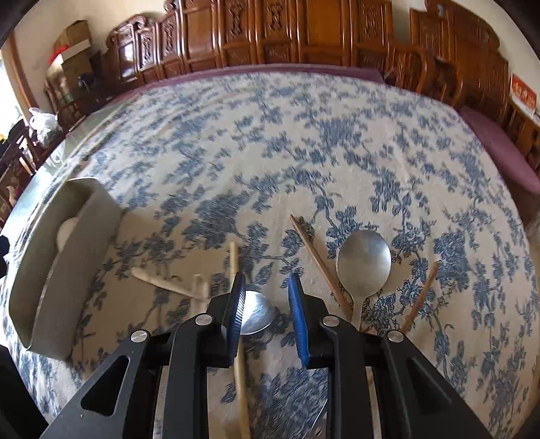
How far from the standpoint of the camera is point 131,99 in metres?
0.53

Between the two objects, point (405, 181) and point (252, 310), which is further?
point (405, 181)

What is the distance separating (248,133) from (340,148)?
0.12 m

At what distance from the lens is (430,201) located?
18.3cm

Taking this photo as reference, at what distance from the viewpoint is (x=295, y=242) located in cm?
17.2

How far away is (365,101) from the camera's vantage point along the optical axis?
1.075 ft

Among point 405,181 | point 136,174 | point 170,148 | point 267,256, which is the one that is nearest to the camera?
point 267,256

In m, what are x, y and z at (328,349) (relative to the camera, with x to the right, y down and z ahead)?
(0.021, 0.045, 0.064)

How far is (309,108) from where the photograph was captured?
0.31m

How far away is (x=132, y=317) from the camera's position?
0.14m

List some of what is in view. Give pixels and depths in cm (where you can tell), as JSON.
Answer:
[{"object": "chopstick", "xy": [239, 357]}, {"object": "floral worktop", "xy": [268, 149], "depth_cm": 24.9}, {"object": "metal spoon bowl", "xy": [255, 313], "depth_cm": 13.8}]

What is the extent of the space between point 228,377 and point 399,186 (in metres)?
0.23

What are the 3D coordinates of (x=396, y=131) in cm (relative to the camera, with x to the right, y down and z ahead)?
(19.2, -13.5, 26.4)

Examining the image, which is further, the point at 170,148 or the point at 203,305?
the point at 170,148

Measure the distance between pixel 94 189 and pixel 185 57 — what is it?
131.1 centimetres

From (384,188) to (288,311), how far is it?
0.507 ft

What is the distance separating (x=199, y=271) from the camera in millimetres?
164

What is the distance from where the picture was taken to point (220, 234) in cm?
18.4
